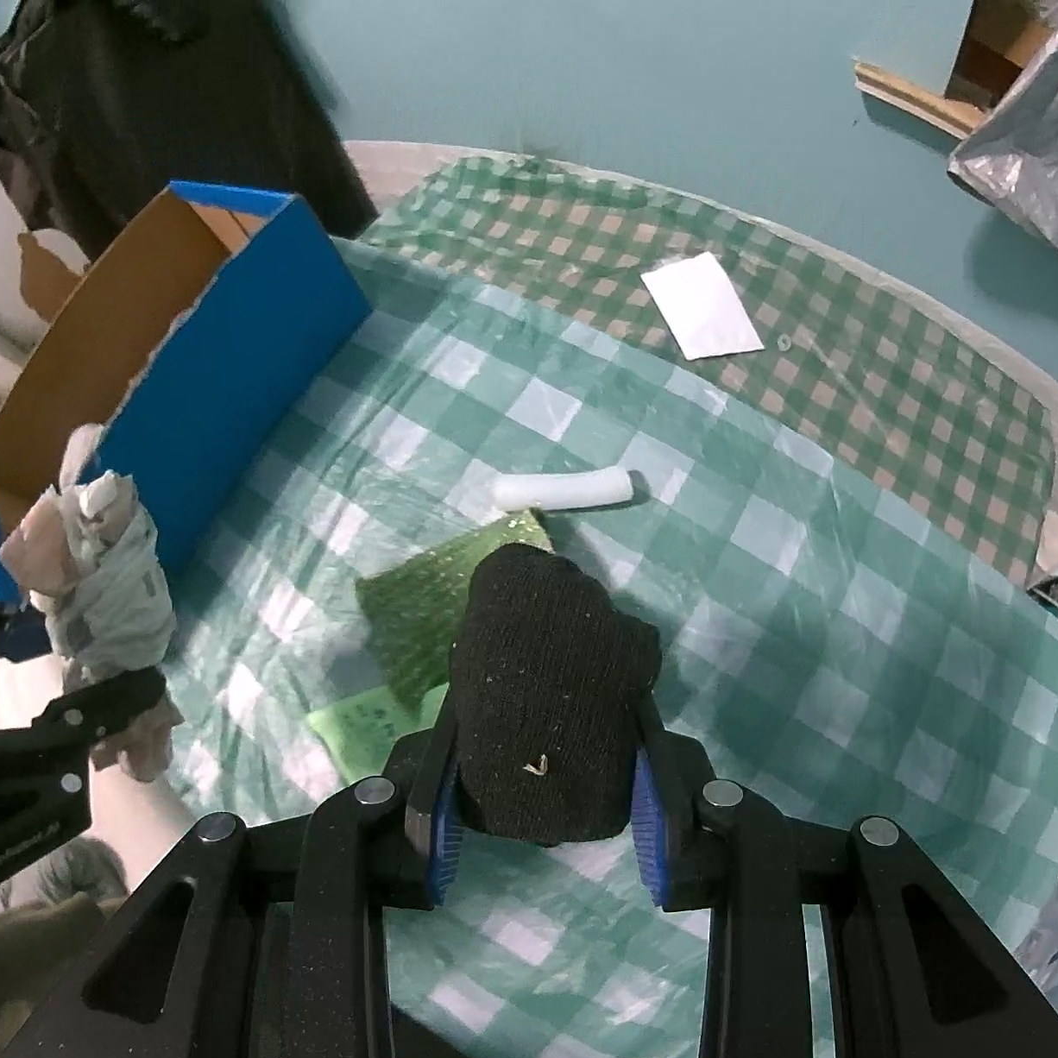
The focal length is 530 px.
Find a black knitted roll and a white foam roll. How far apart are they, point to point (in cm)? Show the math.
Black knitted roll: pixel (552, 681), depth ≈ 9.5 cm
White foam roll: pixel (565, 493), depth ≈ 26.1 cm
Offset across the image ≈ 5.5 cm
Depth offset = 26.1 − 9.5 = 16.6 cm
Total distance = √(offset across the image² + depth offset²) = √(5.5² + 16.6²) = 17.5 cm
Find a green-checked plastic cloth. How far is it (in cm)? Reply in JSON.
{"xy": [873, 604], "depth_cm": 23.7}
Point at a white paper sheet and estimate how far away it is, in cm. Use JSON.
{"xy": [701, 305], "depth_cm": 65.8}
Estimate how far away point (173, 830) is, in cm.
25.3
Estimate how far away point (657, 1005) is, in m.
0.20
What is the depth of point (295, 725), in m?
0.26
